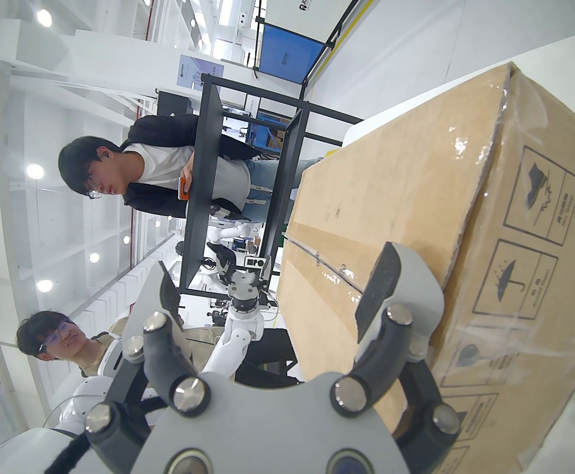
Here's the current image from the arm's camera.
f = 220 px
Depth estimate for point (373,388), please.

I'd say 6.1 cm.

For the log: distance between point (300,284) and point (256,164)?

It's about 94.6 cm.

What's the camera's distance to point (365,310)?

It's roughly 8.7 cm from the lens.

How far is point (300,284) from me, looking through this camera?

Estimated at 26.5 cm.

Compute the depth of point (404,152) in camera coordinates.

The depth is 11.6 cm.

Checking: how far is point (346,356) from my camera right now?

14.4 cm.

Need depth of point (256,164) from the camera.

Somewhere near 109.2 cm.

